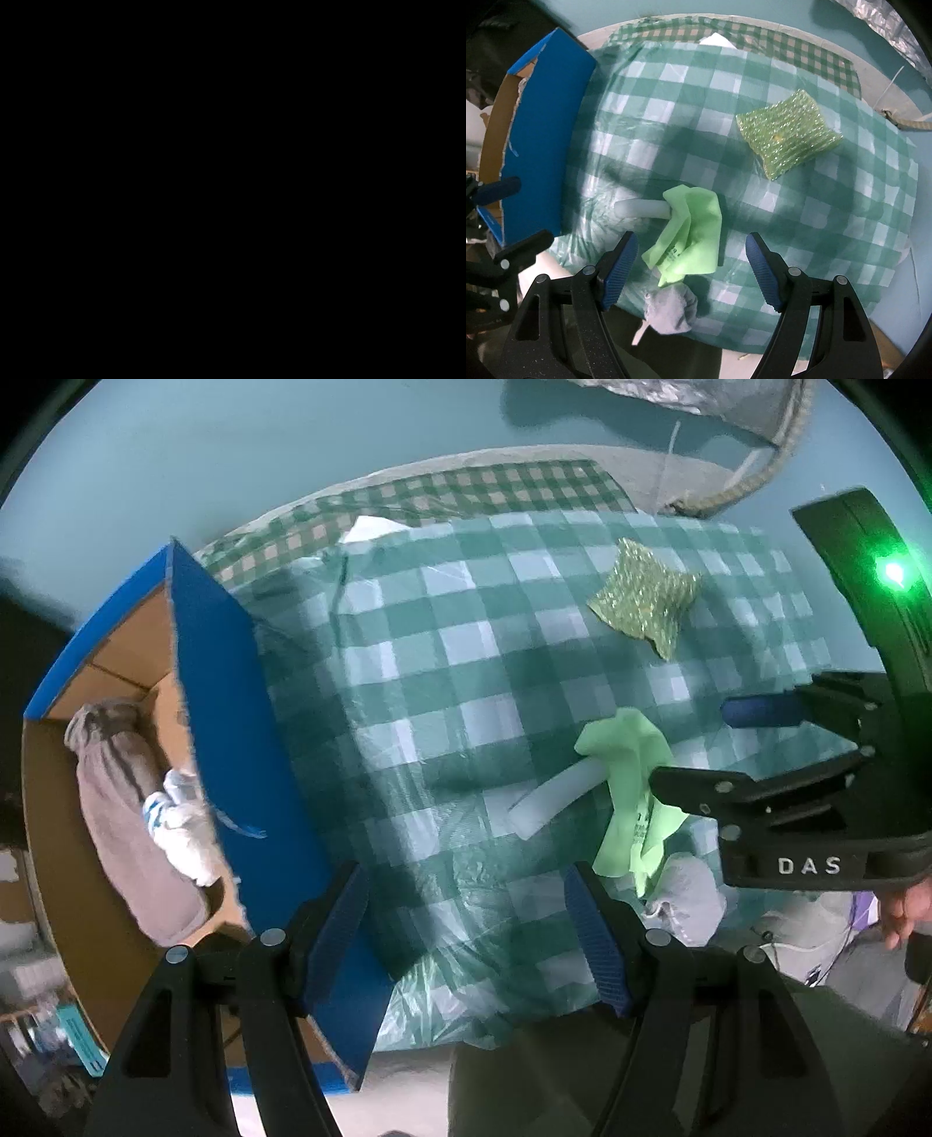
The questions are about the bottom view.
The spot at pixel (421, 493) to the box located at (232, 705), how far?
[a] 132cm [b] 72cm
b
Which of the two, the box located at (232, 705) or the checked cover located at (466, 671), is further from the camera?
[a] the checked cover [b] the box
a
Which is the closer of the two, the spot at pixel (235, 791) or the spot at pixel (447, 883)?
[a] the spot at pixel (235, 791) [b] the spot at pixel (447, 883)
a
